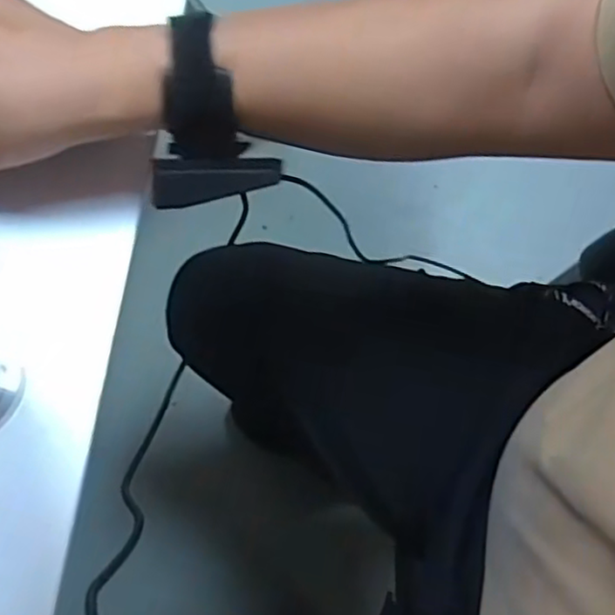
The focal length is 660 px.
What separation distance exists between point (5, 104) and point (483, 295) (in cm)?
40.7

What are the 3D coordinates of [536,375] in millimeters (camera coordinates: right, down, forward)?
(173, 45, 516)

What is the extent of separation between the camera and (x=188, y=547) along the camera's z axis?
40.00 inches

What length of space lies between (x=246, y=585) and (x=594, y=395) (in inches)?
29.88

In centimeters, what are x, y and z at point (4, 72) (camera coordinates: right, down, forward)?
(-14.7, -11.6, 30.9)

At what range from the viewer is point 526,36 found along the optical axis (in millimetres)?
300

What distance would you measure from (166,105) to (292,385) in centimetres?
32.6

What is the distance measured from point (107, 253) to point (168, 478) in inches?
27.63

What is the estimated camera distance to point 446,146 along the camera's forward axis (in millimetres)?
345

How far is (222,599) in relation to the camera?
1011 millimetres

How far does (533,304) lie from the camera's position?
546 millimetres

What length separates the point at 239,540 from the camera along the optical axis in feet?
3.411

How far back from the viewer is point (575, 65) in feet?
0.970

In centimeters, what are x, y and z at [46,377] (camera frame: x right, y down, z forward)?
(-13.4, 3.1, 36.0)

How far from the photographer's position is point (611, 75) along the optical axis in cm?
27.1

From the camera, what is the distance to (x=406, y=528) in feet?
1.890
